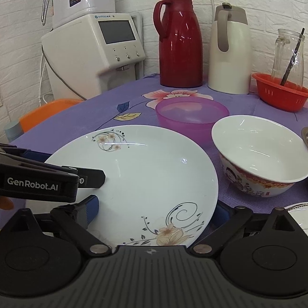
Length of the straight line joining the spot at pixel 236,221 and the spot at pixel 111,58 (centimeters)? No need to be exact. Approximately 59 centimeters.
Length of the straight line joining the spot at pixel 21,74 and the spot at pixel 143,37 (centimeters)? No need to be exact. Approximately 65 centimeters.
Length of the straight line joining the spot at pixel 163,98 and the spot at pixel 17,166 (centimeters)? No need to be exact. Approximately 35 centimeters.
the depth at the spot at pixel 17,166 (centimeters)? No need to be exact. Around 8 centimeters.
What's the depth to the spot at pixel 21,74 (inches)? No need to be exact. Maybe 26 inches.
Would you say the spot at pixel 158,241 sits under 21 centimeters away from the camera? Yes.
